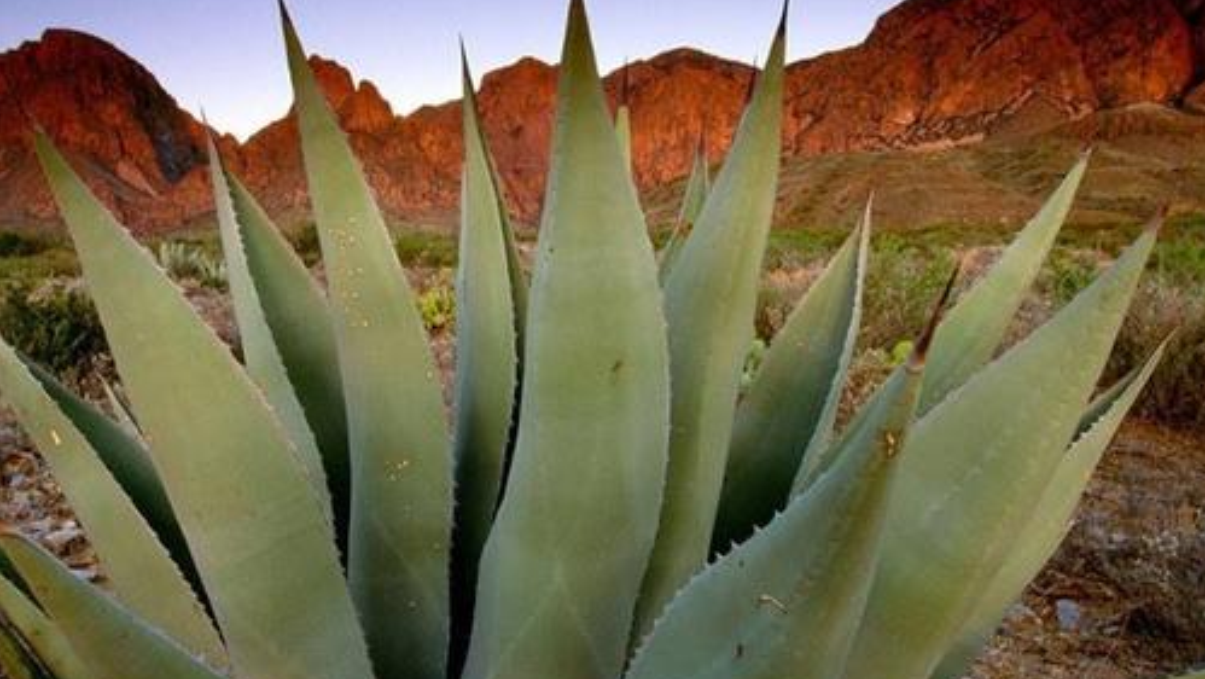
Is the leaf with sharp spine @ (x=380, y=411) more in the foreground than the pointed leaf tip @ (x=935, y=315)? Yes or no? no
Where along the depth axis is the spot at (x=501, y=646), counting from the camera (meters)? about 0.595m
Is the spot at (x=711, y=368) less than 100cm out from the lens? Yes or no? yes
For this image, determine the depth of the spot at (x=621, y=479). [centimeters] about 58.1cm
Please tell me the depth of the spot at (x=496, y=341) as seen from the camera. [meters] about 0.695m
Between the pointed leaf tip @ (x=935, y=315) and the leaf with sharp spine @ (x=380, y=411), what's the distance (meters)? about 0.319m
